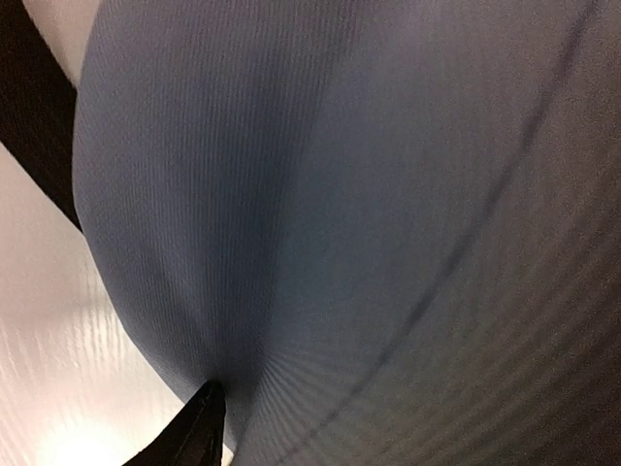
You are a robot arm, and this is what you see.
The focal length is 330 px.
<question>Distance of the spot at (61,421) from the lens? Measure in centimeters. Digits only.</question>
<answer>9.5</answer>
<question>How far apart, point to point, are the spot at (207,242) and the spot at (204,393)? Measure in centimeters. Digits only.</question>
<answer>4.2</answer>
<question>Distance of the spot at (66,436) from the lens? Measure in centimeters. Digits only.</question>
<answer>9.7</answer>
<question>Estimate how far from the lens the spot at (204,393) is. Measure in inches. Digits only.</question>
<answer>3.2</answer>
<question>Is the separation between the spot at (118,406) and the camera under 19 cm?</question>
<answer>yes</answer>
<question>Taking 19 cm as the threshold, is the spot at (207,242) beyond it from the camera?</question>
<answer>no</answer>
